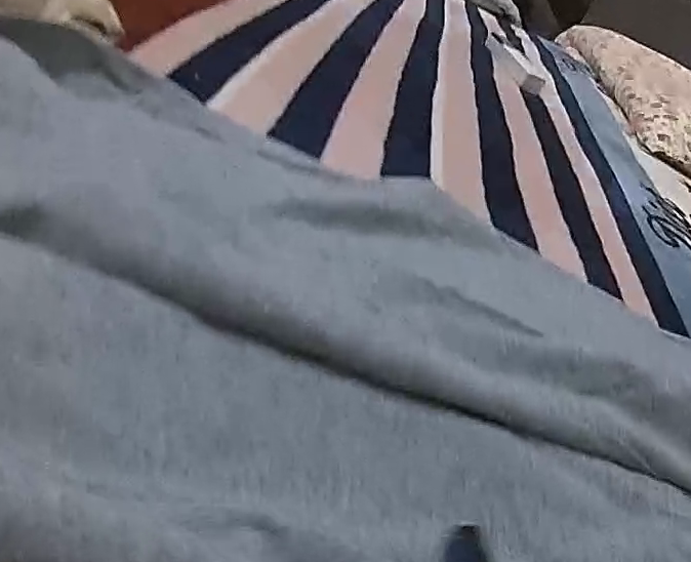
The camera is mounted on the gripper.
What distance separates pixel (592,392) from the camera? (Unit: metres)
0.236 metres
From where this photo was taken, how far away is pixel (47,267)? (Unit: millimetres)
156 millimetres
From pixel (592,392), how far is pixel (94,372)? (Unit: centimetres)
18.6 centimetres
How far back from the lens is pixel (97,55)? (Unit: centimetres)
28.4 centimetres
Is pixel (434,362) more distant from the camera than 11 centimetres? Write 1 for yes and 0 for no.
1
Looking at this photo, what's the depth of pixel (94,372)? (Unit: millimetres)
146 millimetres
